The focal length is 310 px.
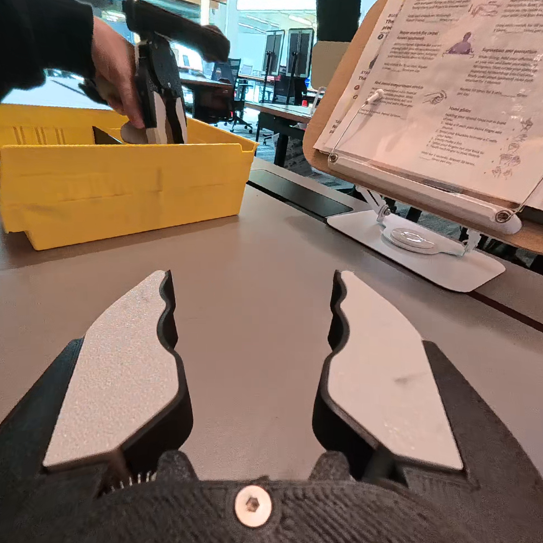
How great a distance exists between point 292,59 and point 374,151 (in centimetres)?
281.3

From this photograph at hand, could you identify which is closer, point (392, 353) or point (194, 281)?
point (392, 353)

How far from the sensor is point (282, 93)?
354.4 centimetres

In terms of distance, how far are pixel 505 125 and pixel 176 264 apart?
353 mm

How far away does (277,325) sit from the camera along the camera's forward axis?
0.887 ft

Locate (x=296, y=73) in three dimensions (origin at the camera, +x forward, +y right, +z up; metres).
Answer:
(2.714, 0.194, 1.636)

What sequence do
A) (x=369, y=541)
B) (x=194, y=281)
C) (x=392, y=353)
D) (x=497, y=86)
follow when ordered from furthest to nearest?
(x=497, y=86)
(x=194, y=281)
(x=392, y=353)
(x=369, y=541)

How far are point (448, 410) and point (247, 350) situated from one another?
18.1 centimetres

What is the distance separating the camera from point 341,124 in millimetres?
409

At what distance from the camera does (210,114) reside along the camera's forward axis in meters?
3.622

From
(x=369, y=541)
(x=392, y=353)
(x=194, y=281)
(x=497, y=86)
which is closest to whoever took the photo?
(x=369, y=541)

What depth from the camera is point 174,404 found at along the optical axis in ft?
0.221

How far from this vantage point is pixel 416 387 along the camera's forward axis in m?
0.075

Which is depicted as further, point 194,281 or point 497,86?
point 497,86

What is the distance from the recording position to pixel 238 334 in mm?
252

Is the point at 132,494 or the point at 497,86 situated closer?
the point at 132,494

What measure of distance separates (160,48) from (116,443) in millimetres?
456

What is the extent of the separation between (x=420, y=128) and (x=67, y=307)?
39.8cm

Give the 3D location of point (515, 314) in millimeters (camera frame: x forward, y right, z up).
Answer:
(363, 273, -51)

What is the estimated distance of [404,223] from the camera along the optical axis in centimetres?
54.2

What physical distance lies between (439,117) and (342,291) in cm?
33.4

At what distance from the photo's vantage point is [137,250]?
33.6cm

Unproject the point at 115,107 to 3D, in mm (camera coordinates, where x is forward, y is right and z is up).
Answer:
(398, -201, 208)
